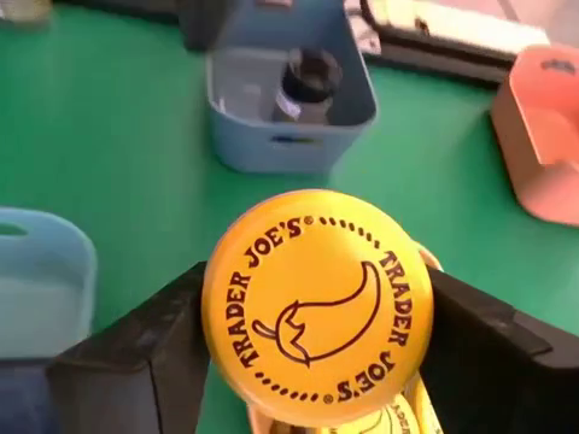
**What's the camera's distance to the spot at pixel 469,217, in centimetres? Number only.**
41.1

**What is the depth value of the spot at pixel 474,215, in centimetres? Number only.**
41.3

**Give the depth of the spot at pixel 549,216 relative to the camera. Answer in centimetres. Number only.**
42.4

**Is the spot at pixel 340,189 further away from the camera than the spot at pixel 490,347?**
Yes

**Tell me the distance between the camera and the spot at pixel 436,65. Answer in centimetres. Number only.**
52.6

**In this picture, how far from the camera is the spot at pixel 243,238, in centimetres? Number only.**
8.2

